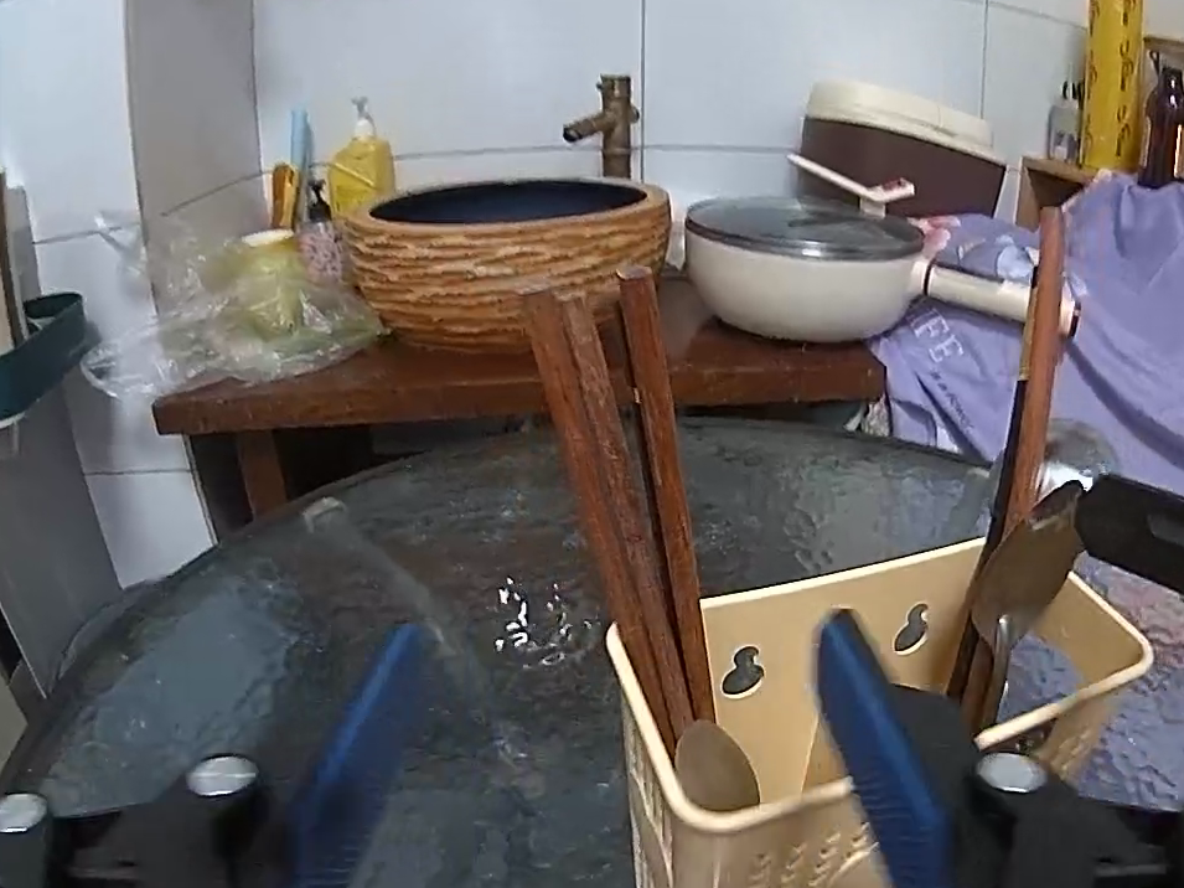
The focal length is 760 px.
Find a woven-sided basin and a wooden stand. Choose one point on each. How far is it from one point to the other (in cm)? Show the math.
Woven-sided basin: at (510, 256), depth ~ 72.8 cm
Wooden stand: at (499, 387), depth ~ 74.5 cm
Offset in the image plane ~ 12.9 cm
Depth offset = 74.5 - 72.8 = 1.7 cm
Straight-line distance = sqrt(offset in the image plane**2 + depth offset**2) = sqrt(12.9**2 + 1.7**2) = 13.0 cm
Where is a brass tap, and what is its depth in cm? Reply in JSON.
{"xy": [603, 118], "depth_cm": 98.5}
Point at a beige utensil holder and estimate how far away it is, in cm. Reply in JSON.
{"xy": [782, 881], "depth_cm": 16.2}
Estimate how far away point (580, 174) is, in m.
1.117
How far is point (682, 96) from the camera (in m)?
1.085
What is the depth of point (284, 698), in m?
0.361
